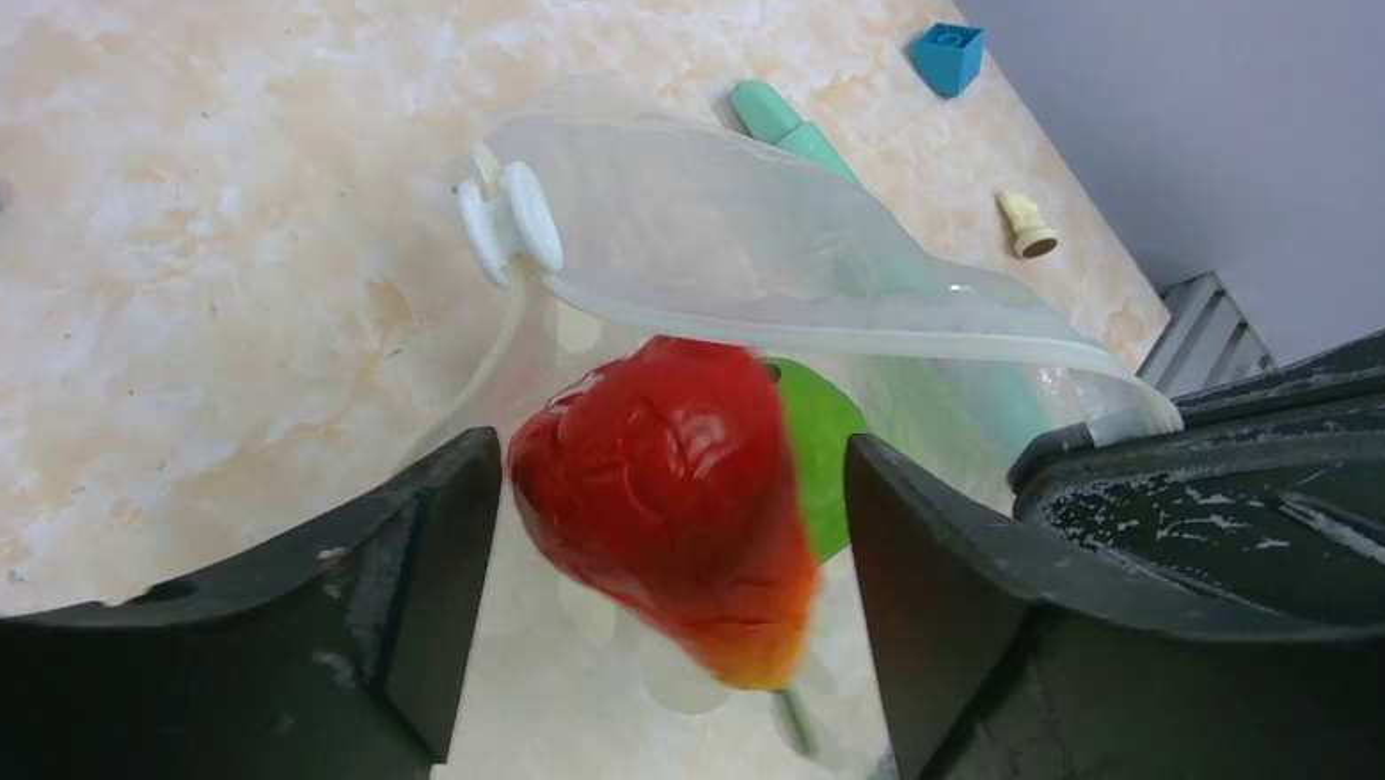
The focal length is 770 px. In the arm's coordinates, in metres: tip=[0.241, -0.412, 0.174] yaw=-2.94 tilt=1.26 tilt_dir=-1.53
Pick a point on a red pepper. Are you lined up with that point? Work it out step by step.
Red pepper: pixel (664, 523)
Going straight down, the gripper lands at: (666, 453)
Offset right in the image ≈ -0.006 m
Offset up in the image ≈ -0.015 m
Image right, in the arm's axes = (cos(yaw), sin(yaw)) = (cos(-2.94), sin(-2.94)) = (-0.980, -0.200)
Image up, in the arm's axes = (-sin(yaw), cos(yaw)) = (0.200, -0.980)
Move = offset right × image right + offset up × image up = -0.006 × (-0.980, -0.200) + (-0.015) × (0.200, -0.980) = (0.003, 0.016) m
Target = tip + move = (0.241, -0.412) + (0.003, 0.016) = (0.244, -0.396) m
Distance to move = √(0.003² + 0.016²) = 0.016 m
Lined up (within 0.02 m)? 0.016 < 0.02, so yes
